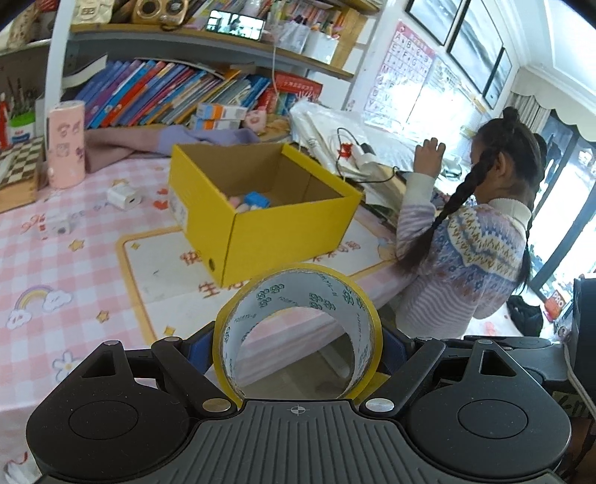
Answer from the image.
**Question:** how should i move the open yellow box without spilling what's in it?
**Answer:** keep it upright and lift it with support from both sides.

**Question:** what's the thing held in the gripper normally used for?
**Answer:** sealing boxes and packages

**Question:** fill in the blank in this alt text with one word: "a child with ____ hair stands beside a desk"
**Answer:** braided

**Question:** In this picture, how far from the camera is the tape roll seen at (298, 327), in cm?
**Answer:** 34.9

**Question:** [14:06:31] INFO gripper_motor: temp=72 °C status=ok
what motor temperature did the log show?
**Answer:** 72 °C

